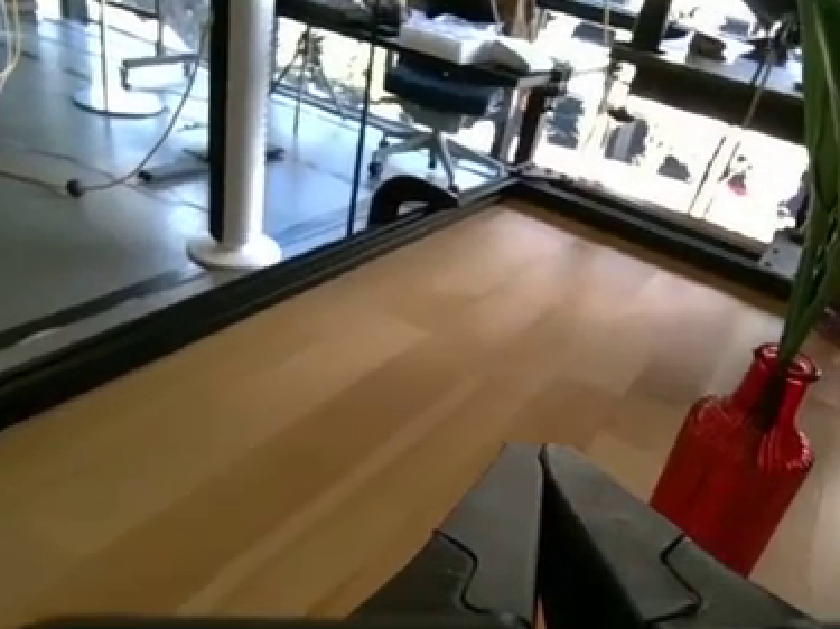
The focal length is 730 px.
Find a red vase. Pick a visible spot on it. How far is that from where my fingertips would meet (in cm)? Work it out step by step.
Where the fingertips would meet: at (537, 479), depth ≈ 11.0 cm
Red vase: at (740, 459), depth ≈ 33.2 cm
Forward = object depth − fingertip depth = 33.2 − 11.0 = 22.2 cm
Right of the fingertips ≈ 11.4 cm
Down from the fingertips ≈ 3.0 cm
Straight-line distance = √(forward² + right² + down²) = √(22.2² + 11.4² + 3.0²) = 25.1 cm
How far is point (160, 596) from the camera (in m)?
0.299
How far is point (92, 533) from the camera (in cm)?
31.8
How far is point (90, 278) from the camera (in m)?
2.089
